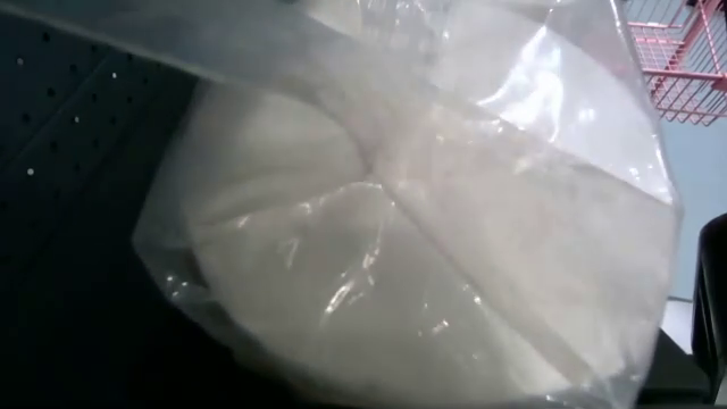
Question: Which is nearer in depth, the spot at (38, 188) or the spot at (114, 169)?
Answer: spot at (38, 188)

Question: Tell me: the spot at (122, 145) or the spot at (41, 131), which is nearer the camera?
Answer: spot at (41, 131)

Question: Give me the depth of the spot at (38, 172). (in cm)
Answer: 26

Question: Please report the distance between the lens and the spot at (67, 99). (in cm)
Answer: 27

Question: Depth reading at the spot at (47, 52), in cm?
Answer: 25

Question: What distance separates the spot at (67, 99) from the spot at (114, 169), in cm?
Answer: 6

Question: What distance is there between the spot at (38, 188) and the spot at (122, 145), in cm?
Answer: 7

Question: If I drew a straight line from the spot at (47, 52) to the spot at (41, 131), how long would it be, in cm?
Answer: 5

